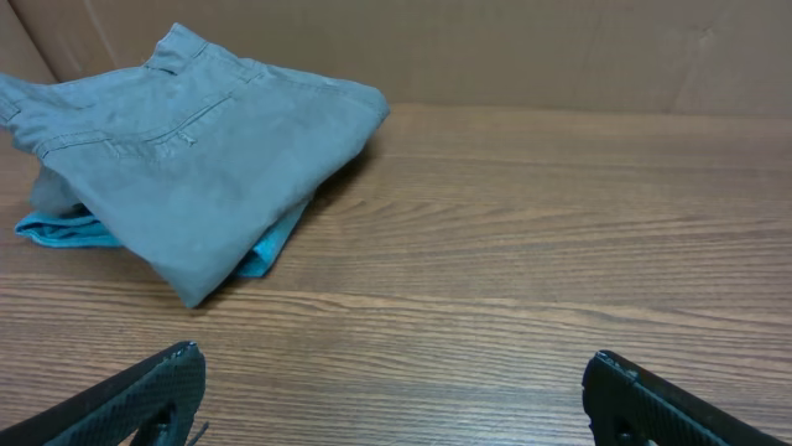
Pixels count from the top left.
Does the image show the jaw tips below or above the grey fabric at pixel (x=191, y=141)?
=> below
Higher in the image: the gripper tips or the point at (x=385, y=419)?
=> the gripper tips
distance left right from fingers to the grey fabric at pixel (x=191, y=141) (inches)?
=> 6.9 left
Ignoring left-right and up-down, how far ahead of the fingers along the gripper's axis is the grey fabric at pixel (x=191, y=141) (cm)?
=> 26.4
